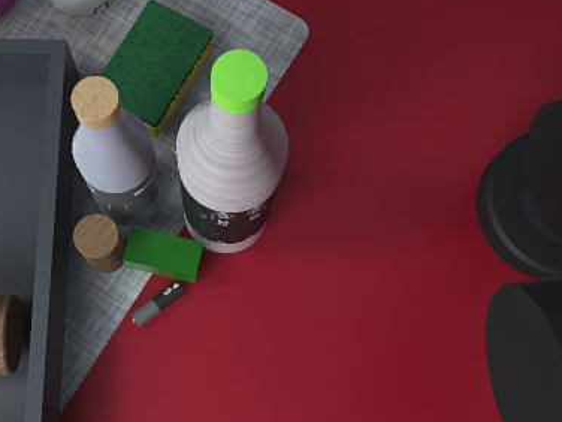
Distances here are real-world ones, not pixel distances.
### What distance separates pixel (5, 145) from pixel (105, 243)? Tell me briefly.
Looks like 0.166 metres.

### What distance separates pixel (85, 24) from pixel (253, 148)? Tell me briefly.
Looks like 0.339 metres.

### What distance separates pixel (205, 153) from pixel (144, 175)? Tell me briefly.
Looks like 0.106 metres.

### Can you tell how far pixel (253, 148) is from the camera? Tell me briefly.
Close to 0.482 metres.

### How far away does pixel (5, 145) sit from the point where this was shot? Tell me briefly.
0.698 metres.

